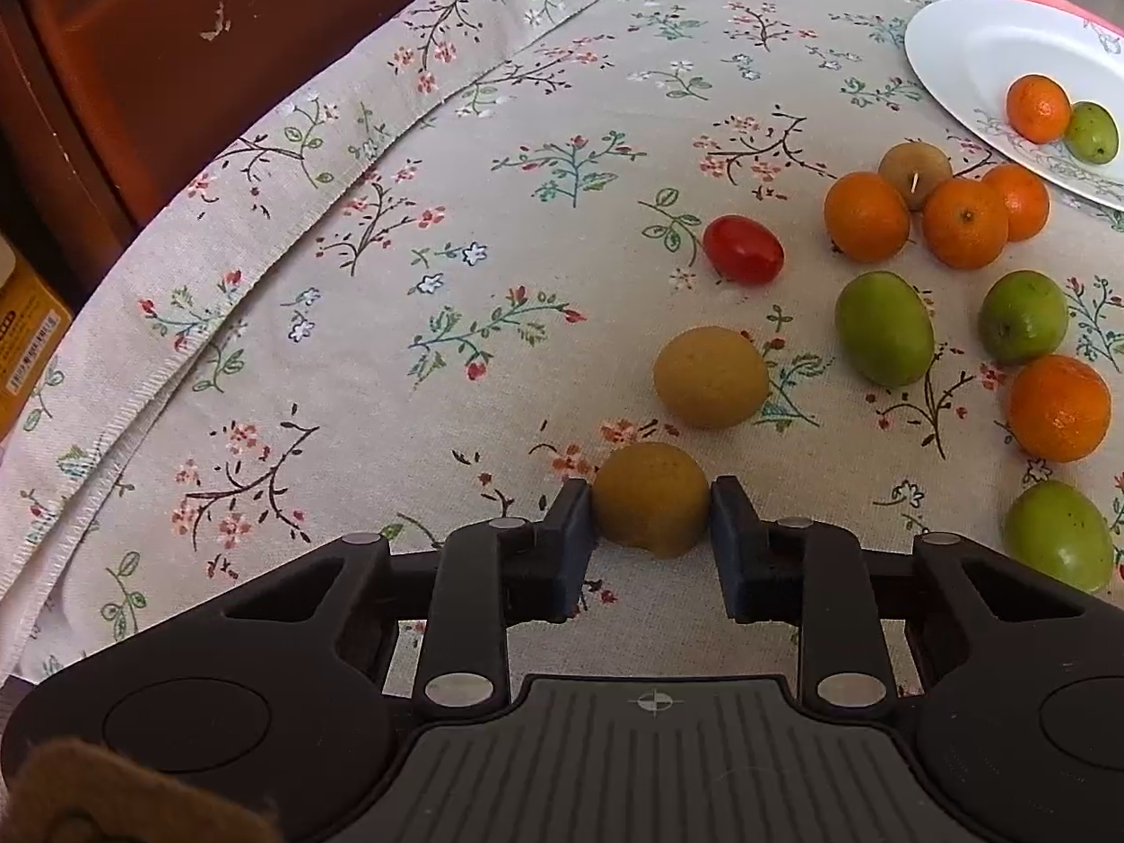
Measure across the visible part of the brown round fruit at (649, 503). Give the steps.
Physical size ≈ 2.4 cm
Opposite edges: (642, 550), (659, 442)
Size in pixels = sqrt((659 - 642)^2 + (550 - 442)^2) = 109 px
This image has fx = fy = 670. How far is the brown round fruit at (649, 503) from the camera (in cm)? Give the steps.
Depth = focal length * physical size / size in pixels = 670 * 2.4 / 109 = 14.8 cm
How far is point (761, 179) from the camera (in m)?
0.255
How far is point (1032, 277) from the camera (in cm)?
19.3
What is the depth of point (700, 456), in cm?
18.5
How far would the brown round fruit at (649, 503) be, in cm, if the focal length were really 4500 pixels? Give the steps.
Depth = focal length * physical size / size in pixels = 4500 * 2.4 / 109 = 99.1 cm
